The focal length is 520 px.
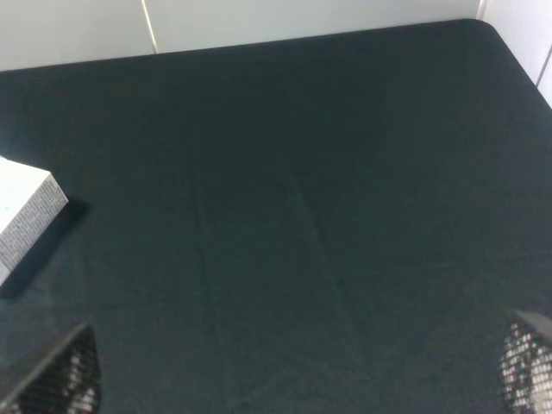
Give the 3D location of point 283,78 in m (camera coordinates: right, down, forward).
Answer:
(0.007, -0.155, 0.632)

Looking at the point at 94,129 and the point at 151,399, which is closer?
the point at 151,399

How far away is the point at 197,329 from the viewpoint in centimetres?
40.7

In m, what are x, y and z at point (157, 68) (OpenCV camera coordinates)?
(-0.149, -0.173, 0.654)

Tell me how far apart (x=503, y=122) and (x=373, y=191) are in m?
0.17

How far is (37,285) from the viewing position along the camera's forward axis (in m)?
0.44

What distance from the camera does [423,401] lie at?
14.38 inches

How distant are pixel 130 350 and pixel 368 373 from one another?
0.580 feet

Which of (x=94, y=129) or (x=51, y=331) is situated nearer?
(x=51, y=331)

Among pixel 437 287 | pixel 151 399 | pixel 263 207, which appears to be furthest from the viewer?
pixel 263 207

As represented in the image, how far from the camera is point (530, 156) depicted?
524 mm

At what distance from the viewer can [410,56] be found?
655 millimetres

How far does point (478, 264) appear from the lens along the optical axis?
44.0 cm

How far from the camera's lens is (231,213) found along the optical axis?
0.49 m

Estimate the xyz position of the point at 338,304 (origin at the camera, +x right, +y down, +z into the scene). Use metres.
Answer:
(0.048, 0.077, 0.419)

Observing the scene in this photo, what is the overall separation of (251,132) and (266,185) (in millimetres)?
83

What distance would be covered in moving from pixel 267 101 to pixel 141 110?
14.3 centimetres

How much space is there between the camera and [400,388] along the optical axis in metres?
0.37

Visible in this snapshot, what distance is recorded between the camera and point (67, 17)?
646 millimetres

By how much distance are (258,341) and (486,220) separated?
231 millimetres

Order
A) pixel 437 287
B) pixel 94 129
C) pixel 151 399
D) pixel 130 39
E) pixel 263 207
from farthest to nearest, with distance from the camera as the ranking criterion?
pixel 130 39, pixel 94 129, pixel 263 207, pixel 437 287, pixel 151 399

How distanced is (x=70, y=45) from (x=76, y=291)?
0.38 metres

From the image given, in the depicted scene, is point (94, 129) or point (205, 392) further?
point (94, 129)
